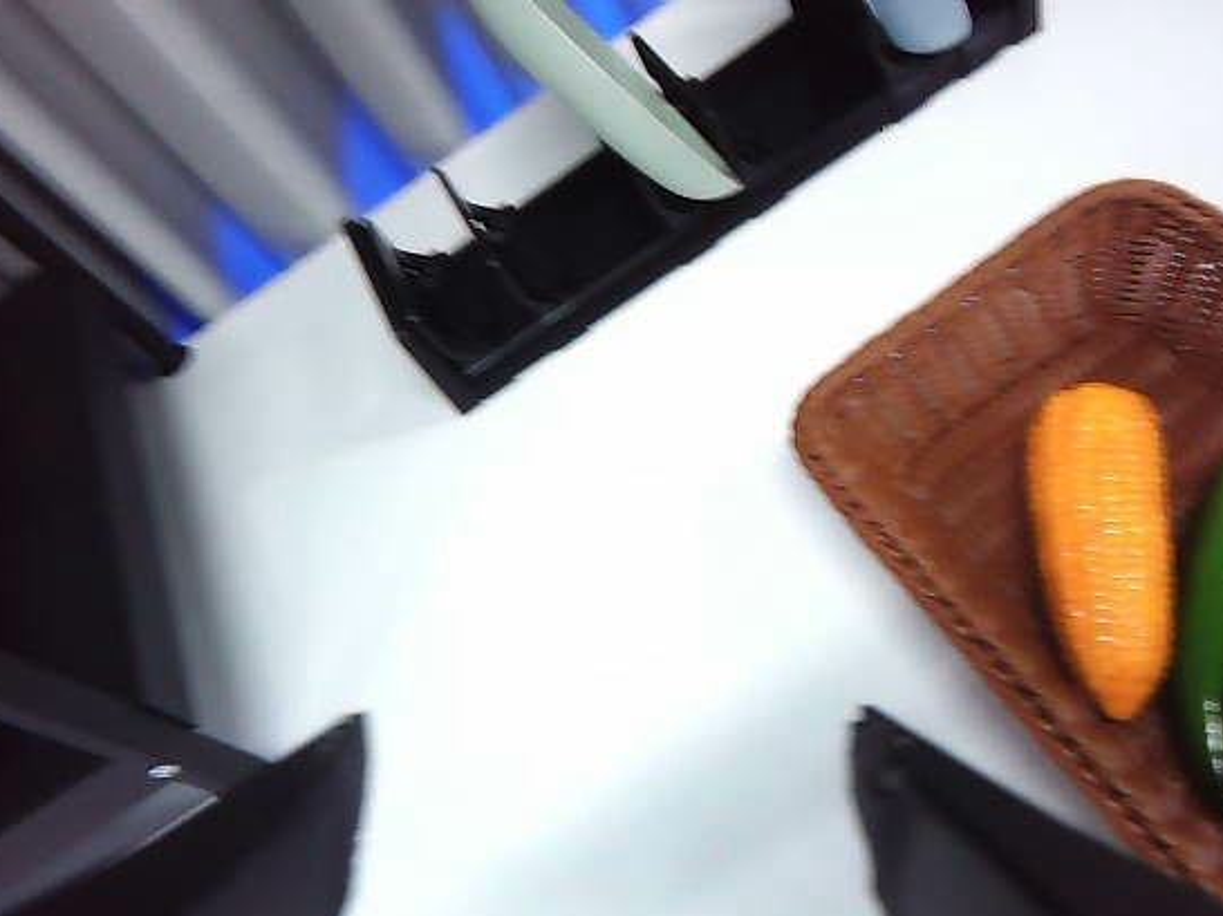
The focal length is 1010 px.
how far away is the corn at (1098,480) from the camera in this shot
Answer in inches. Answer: 15.5 in
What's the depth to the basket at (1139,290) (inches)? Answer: 18.4 in
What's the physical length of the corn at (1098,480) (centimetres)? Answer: 13.5 cm
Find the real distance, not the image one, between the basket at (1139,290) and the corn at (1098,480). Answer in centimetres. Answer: 12.8 cm
